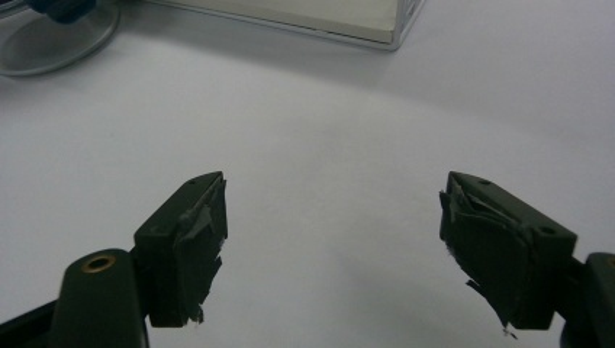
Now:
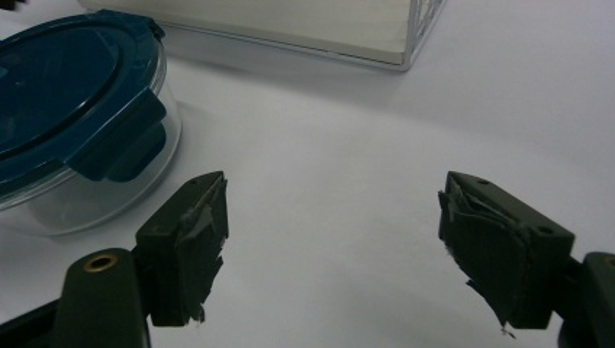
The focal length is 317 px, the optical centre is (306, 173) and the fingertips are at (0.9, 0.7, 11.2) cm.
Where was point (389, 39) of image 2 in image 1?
[378, 17]
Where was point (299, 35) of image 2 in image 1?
[286, 12]
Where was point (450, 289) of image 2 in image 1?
[448, 278]
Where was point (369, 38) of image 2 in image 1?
[357, 16]
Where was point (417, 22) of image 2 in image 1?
[406, 0]
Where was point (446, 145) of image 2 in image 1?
[437, 127]
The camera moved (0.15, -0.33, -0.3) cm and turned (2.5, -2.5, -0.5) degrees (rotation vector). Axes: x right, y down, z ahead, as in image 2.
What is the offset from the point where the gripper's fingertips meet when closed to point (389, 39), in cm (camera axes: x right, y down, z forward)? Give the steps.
Same point in image 1: (378, 17)
Lens distortion: small
Corrected for the turn = (378, 17) rotated by (-2.5, 2.5, 0.5) degrees = (392, 33)
Disparity in y = 33 - 39 = -6 px, too small to triangulate
Estimated depth ≈ 23.2 cm
Right of the camera = (x - centre x) · depth / focal length = (389 - 306) · 23.2 / 317 = 6.1 cm
Down from the camera = (y - centre y) · depth / focal length = (39 - 173) · 23.2 / 317 = -9.8 cm
From the fingertips = (right, down, depth) - fingertips = (6.1, -9.8, 23.2) - (0.9, 0.7, 11.2) = (5.2, -10.5, 12.0) cm
Would closing now pinch that exact spot? no
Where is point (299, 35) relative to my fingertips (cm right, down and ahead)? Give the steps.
Same point in image 1: (286, 12)
Lens distortion: small
Corrected for the turn = (286, 12) rotated by (-2.5, 2.5, 0.5) degrees = (301, 29)
Disparity in y = 29 - 35 = -6 px, too small to triangulate
Estimated depth ≈ 25.3 cm
Right of the camera = (x - centre x) · depth / focal length = (299 - 306) · 25.3 / 317 = -0.6 cm
Down from the camera = (y - centre y) · depth / focal length = (35 - 173) · 25.3 / 317 = -11.0 cm
From the fingertips = (right, down, depth) - fingertips = (-0.6, -11.0, 25.3) - (0.9, 0.7, 11.2) = (-1.5, -11.7, 14.1) cm
Would closing now pinch that exact spot? no
